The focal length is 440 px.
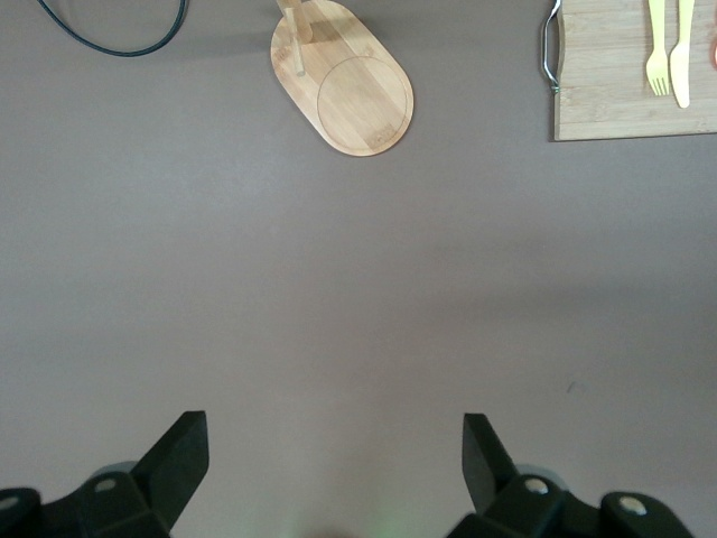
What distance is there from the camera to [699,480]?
0.671 m

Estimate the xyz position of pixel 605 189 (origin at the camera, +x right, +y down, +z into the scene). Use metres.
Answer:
(0.339, -0.117, 0.600)

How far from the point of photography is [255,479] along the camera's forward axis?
0.691m

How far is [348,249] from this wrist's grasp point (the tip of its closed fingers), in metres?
0.470

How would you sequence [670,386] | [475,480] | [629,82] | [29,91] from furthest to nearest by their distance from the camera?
[670,386], [29,91], [629,82], [475,480]

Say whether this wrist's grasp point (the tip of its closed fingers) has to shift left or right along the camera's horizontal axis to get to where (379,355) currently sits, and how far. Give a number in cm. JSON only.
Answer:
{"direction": "right", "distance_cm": 3.6}

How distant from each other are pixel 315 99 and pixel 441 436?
52.8 cm

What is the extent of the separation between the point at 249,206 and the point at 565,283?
46.6cm

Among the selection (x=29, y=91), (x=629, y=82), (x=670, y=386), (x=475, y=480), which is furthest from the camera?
(x=670, y=386)

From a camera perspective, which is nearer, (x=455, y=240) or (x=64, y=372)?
(x=455, y=240)

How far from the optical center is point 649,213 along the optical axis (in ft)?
1.982

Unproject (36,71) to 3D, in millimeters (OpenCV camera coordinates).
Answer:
(-448, -279, 593)

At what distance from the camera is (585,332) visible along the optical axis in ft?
2.085

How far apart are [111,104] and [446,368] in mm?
608

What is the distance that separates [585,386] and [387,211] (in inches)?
15.65

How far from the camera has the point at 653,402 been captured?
65.2cm

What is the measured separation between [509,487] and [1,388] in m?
0.836

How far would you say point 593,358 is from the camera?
0.642 meters

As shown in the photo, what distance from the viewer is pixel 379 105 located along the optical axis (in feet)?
1.901

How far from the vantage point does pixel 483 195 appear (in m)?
0.606

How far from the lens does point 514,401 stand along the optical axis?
2.155ft

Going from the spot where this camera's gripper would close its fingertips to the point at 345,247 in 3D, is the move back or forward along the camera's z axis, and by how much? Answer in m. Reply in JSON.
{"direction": "forward", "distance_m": 0.459}

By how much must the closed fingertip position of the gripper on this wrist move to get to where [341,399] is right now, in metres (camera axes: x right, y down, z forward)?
(-0.022, 0.130, 0.499)

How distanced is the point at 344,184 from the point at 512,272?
271 millimetres

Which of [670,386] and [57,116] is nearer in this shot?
[57,116]

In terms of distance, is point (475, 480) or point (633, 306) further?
point (633, 306)

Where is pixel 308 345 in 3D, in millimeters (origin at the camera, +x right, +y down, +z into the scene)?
(-80, 107, 650)
